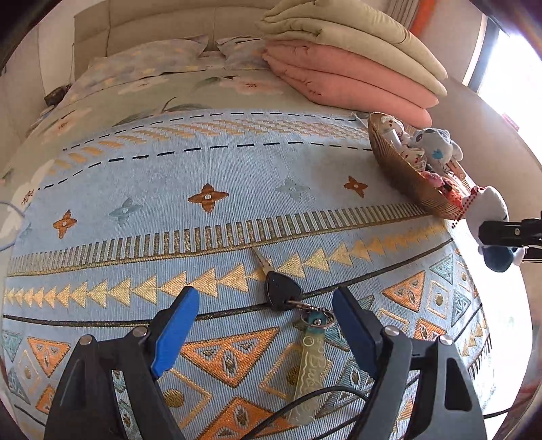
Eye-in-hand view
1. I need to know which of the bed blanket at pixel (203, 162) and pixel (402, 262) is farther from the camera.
The bed blanket at pixel (203, 162).
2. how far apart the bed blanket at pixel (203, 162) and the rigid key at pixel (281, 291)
19.0cm.
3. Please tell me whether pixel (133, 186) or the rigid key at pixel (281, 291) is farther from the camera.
Pixel (133, 186).
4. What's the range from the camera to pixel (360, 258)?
20.4cm.
